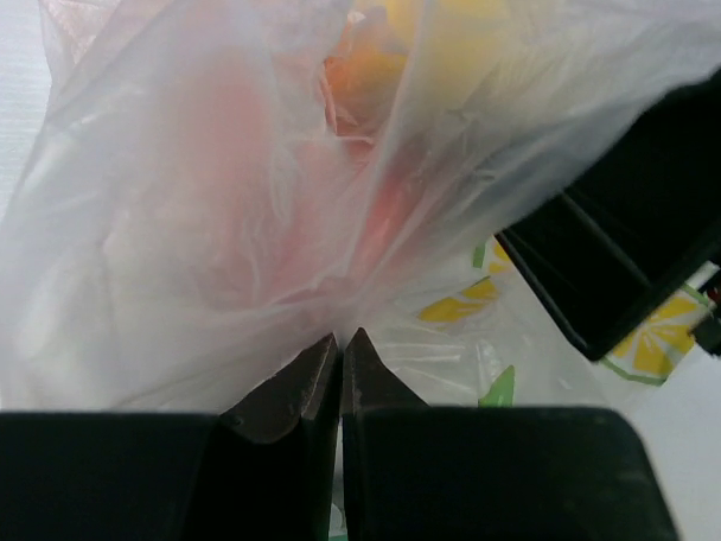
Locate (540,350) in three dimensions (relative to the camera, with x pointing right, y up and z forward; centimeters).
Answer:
(10.2, -4.5, 26.1)

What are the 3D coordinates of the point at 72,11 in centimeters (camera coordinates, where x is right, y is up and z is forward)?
(-12.7, 11.5, 20.6)

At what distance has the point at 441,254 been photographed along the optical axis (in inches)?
8.81

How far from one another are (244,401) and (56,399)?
130mm

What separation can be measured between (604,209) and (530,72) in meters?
0.154

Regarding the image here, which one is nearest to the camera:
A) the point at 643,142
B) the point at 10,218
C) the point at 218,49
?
the point at 643,142

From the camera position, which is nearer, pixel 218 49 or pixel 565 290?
pixel 565 290

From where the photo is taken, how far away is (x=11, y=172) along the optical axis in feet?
0.614

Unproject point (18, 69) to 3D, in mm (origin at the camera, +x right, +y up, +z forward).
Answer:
(-145, 85, 196)

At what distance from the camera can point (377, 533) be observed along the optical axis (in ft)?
0.094

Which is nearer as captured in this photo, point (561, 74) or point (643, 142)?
point (643, 142)

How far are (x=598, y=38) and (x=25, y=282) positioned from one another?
0.304 meters

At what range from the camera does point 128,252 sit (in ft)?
0.637

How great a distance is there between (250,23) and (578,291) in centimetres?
19.2

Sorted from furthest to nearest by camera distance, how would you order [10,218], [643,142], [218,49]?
[218,49] → [10,218] → [643,142]

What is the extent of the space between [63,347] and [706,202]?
209 mm

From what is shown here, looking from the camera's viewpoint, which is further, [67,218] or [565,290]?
[67,218]

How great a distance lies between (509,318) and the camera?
0.826 feet

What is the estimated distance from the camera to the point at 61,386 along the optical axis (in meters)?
0.174

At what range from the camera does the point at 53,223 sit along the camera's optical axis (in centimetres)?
18.7

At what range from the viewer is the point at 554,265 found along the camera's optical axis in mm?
128

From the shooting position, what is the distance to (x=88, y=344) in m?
0.181

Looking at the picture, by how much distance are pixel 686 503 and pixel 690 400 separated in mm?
74
